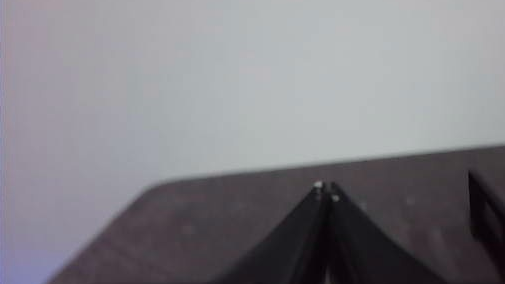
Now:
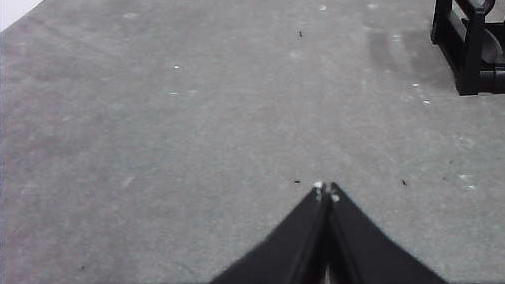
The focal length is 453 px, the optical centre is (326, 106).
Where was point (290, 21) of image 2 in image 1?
hidden
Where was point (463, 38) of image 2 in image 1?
[499, 237]
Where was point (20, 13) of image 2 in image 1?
[88, 227]
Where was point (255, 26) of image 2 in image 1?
hidden
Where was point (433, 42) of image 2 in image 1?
[474, 238]
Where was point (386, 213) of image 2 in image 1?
out of view
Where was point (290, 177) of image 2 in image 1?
out of view
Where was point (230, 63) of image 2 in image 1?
hidden
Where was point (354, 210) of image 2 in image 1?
on the gripper
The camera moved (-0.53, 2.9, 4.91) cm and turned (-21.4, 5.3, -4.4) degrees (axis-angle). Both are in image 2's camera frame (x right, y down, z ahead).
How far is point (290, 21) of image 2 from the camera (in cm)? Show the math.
Match in image 1: hidden, so can't triangulate
Estimated depth ≈ 54.8 cm
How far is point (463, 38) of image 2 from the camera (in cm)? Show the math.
Match in image 1: (499, 237)
Lens distortion: small
Without the rotation = (499, 237) rotated by (21.4, -5.3, 4.4) degrees = (443, 73)
Shift in y = 73 - 38 = 35 px
Pixels from centre = 73 - 106 = -33 px
Depth = (focal length × move down - pixels from centre × move ahead) / shift = (453 × 2.9 - (-33) × 4.91) / 35 = (1313.7 - (-162.03)) / 35 = 1475.73 / 35 = 42.2 cm
